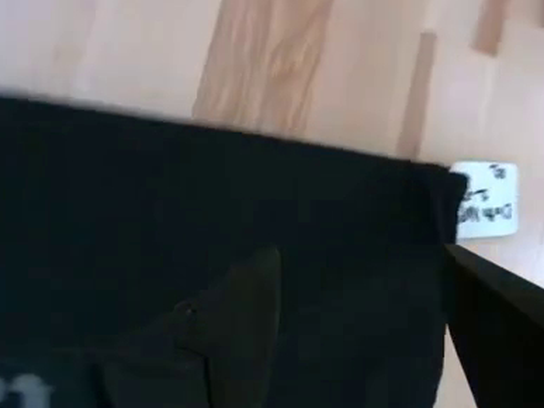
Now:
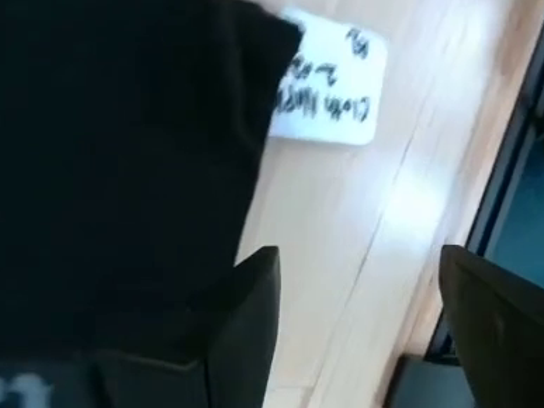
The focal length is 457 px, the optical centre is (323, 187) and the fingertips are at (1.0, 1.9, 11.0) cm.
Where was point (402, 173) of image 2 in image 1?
out of view
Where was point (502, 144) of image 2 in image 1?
out of view
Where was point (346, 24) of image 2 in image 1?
[490, 162]
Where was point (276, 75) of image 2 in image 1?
[453, 202]
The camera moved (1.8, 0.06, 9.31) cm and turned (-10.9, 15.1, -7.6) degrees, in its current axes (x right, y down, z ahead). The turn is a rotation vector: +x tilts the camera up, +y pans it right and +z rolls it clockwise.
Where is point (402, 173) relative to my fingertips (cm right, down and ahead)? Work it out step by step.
Match in image 1: out of view, so can't triangulate
Depth ≈ 17.1 cm
Right of the camera = (x - centre x) × depth / focal length = (402 - 323) × 17.1 / 457 = 3.0 cm
Down from the camera = (y - centre y) × depth / focal length = (173 - 187) × 17.1 / 457 = -0.5 cm
From the fingertips = (right, down, depth) - fingertips = (3.0, -0.5, 17.1) - (1.0, 1.9, 11.0) = (2.0, -2.4, 6.1) cm
If I closed now, would that point be between the fingertips? no
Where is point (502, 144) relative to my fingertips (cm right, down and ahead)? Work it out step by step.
Match in image 1: out of view, so can't triangulate
Depth ≈ 20.3 cm
Right of the camera = (x - centre x) × depth / focal length = (502 - 323) × 20.3 / 457 = 8.0 cm
Down from the camera = (y - centre y) × depth / focal length = (144 - 187) × 20.3 / 457 = -1.9 cm
From the fingertips = (right, down, depth) - fingertips = (8.0, -1.9, 20.3) - (1.0, 1.9, 11.0) = (7.0, -3.8, 9.3) cm
If I closed now, would that point be between the fingertips? no
